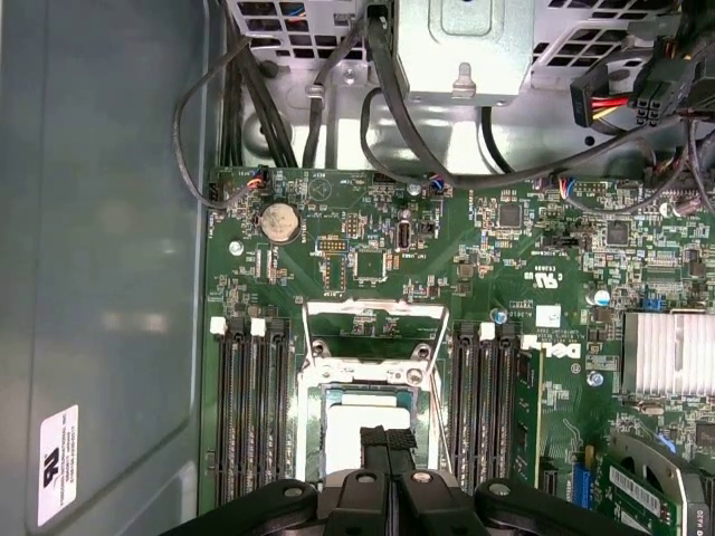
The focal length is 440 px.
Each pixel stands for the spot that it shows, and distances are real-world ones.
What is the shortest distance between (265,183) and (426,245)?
90 mm

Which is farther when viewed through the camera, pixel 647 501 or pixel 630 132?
pixel 630 132

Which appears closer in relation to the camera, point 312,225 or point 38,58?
point 38,58

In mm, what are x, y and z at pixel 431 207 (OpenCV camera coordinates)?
(40, -36, 237)

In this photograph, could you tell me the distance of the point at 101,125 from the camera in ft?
0.467

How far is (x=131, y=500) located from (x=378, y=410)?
0.116 m

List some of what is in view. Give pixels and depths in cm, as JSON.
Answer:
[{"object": "cpu cover", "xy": [365, 307], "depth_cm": 23.7}, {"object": "green motherboard", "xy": [492, 257], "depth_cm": 23.7}]

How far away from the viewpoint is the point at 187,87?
0.694 feet

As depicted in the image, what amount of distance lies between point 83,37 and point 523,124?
0.214m

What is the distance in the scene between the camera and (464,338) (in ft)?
0.760

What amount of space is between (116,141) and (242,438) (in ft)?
0.522

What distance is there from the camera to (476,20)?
155 millimetres

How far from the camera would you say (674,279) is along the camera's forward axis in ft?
0.770

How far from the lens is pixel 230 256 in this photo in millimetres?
239

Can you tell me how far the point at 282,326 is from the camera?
0.223 meters

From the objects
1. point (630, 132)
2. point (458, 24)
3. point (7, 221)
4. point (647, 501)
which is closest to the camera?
point (7, 221)

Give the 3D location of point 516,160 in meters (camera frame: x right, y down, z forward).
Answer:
(0.090, -0.064, 0.250)

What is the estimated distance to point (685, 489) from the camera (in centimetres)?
16.7
